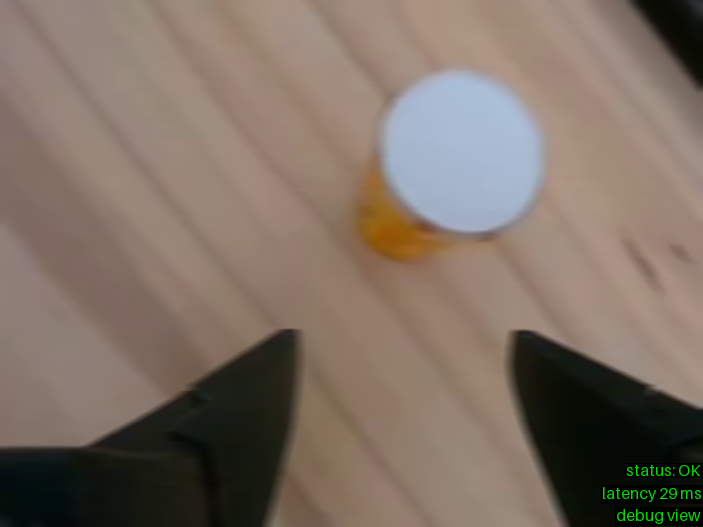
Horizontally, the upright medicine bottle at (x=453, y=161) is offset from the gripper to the right.
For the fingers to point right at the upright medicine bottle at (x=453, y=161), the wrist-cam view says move up.
